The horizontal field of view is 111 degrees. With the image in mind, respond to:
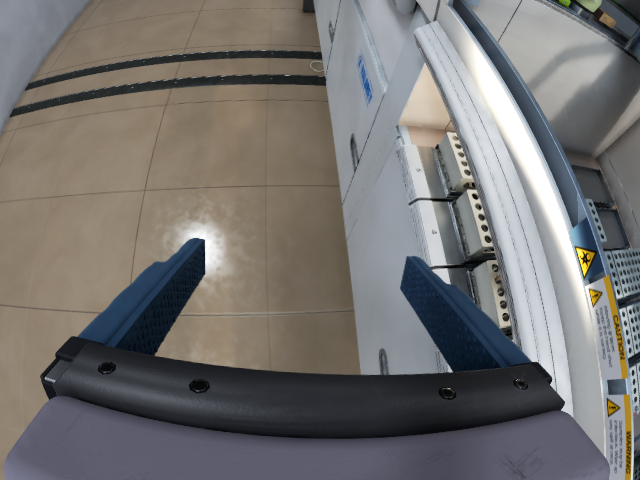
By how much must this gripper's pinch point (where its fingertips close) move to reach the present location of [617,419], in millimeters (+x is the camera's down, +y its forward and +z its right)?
(134, -43, 258)

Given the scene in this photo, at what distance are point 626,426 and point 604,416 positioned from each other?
32 millimetres

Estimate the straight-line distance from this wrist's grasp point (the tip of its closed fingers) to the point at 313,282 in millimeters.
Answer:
1168

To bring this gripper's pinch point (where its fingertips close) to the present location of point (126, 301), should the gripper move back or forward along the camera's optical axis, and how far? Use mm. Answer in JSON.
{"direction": "back", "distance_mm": 96}

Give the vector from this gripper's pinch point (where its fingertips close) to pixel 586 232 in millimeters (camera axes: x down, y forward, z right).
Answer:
(-23, 17, 244)

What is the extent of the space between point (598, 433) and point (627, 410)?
4.7 centimetres

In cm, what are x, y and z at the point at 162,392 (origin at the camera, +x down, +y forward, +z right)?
(3.3, 6.1, -3.4)

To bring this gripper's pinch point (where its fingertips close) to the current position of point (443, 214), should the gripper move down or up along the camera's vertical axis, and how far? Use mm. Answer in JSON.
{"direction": "up", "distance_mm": 63}

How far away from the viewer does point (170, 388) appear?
0.205 ft

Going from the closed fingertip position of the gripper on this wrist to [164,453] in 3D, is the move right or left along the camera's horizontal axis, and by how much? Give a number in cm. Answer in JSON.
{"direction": "left", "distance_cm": 1.8}

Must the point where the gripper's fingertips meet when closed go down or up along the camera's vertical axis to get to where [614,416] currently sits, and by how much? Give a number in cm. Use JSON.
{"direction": "down", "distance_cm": 13.3}

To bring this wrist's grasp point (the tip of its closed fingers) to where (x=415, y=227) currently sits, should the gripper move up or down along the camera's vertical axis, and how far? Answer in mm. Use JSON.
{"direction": "up", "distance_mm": 39}

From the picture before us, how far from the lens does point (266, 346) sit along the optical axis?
4.046 feet

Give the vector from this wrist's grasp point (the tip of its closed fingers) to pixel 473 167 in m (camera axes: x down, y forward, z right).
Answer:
(-0.106, 0.164, 0.199)

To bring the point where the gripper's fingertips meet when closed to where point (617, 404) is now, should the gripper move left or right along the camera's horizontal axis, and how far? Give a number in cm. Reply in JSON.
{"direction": "right", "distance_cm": 25.6}

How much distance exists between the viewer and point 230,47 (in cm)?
193.7

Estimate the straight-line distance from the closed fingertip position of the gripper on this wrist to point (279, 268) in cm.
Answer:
117.7

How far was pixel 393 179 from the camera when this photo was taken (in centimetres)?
78.0

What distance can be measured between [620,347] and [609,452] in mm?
100

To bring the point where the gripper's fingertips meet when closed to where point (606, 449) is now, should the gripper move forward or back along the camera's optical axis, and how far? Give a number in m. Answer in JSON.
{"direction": "back", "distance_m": 0.039}
